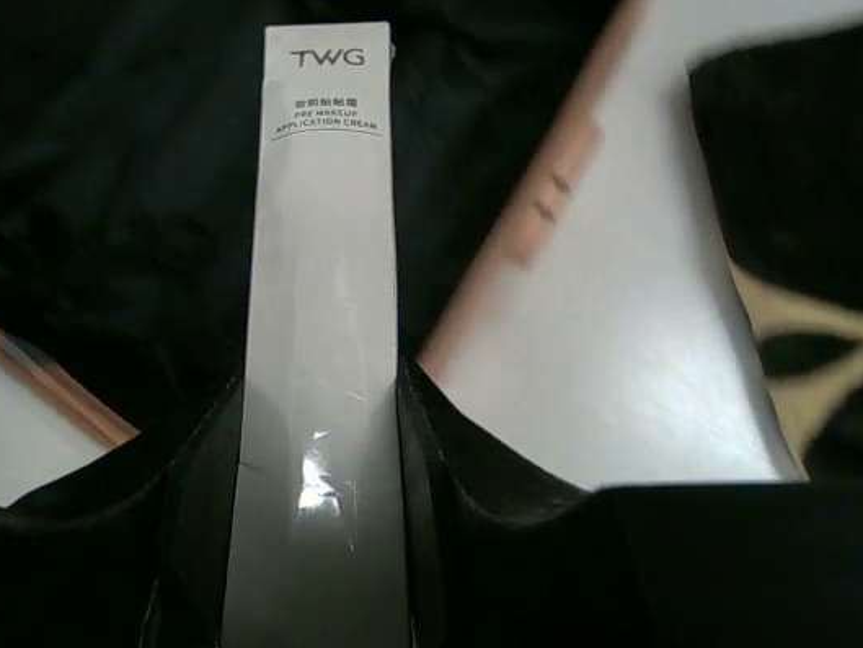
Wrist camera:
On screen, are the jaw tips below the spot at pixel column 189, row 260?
yes
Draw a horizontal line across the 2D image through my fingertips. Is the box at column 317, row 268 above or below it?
above
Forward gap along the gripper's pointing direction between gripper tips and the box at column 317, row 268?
around 0.014 metres
